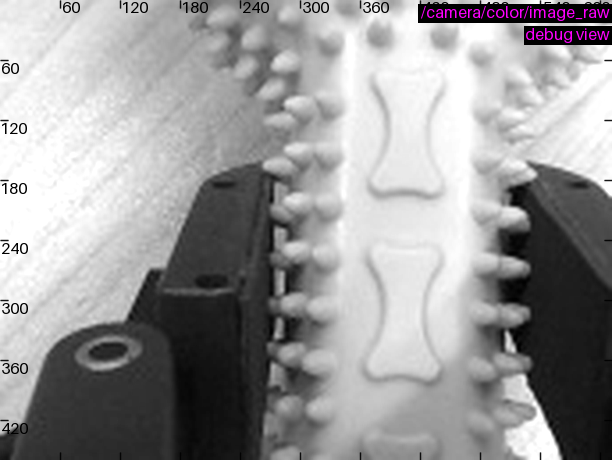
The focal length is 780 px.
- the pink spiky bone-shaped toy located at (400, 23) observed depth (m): 0.08
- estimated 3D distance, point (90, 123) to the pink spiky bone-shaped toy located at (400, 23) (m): 0.08
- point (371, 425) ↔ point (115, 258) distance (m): 0.07
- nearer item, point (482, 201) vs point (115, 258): point (482, 201)
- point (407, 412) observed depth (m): 0.07
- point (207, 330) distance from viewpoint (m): 0.07
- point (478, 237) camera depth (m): 0.08
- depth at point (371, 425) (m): 0.07
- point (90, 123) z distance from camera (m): 0.14
